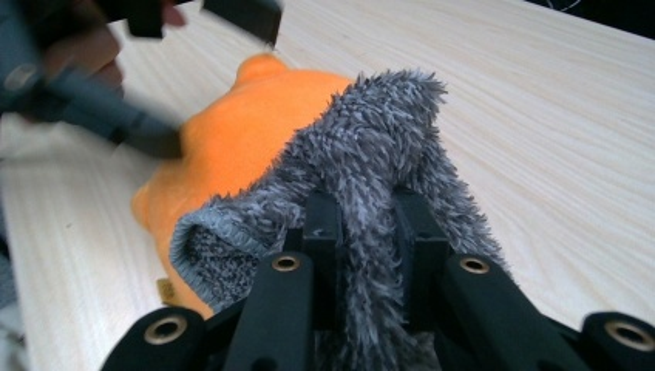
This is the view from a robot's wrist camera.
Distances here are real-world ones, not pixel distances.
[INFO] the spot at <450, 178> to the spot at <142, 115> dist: 100 mm.
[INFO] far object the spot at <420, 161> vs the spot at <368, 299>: The spot at <420, 161>.
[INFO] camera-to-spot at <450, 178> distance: 109 mm.
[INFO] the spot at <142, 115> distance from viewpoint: 105 mm.
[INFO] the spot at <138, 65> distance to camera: 352 mm.
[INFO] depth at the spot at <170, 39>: 392 mm.
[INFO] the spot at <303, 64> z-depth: 349 mm.
